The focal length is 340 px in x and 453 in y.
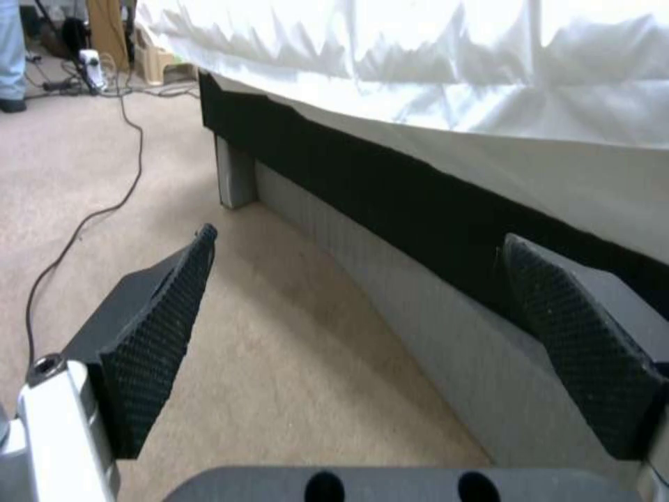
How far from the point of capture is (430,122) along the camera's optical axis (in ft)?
1.167

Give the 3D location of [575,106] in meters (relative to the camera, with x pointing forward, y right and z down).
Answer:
(0.272, 0.195, -0.091)

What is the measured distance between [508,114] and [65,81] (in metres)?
2.411

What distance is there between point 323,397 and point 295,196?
0.465m

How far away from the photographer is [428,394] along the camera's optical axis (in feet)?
1.920

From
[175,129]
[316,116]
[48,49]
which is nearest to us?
[316,116]

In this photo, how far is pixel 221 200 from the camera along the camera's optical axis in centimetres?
101.3

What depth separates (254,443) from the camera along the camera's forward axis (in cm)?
51.2

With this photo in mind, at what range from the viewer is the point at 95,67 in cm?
186.7

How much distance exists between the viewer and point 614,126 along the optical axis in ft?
0.835

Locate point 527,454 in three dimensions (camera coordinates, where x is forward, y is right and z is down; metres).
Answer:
(0.450, 0.257, 0.198)

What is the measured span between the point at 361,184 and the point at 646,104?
1.223 feet

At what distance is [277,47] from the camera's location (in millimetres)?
501

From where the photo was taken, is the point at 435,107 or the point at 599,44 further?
the point at 435,107

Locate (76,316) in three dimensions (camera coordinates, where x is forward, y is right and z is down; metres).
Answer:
(0.681, -0.521, 0.092)

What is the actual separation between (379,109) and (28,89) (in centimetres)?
220.4

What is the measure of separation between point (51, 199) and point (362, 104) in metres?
1.064

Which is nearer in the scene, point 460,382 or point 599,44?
point 599,44

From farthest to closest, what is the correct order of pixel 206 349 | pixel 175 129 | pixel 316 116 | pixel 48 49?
pixel 48 49, pixel 175 129, pixel 206 349, pixel 316 116

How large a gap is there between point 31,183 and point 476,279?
1328 millimetres

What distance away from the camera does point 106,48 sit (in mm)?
2229

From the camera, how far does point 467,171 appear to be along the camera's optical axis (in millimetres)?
407
